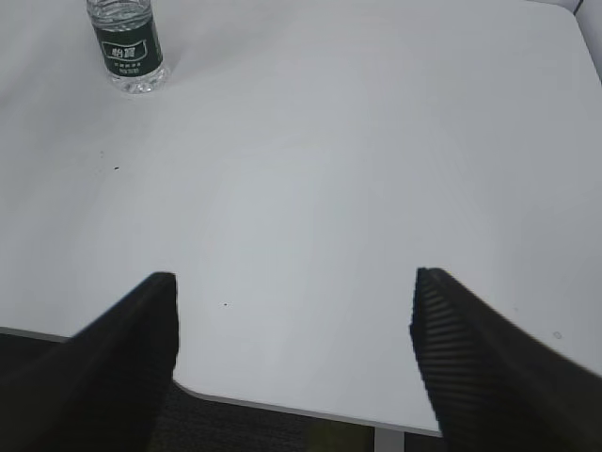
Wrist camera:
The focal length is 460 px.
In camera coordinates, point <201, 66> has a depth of 53.0 centimeters.
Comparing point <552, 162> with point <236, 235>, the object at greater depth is point <552, 162>.
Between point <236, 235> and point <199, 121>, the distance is 14.7 centimeters.
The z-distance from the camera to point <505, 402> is 7.4 centimeters.
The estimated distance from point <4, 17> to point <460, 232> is 58.0 centimeters.
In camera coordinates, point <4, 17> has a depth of 55.9 centimeters.
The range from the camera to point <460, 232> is 41.5 centimeters.
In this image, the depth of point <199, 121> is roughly 47.8 centimeters.
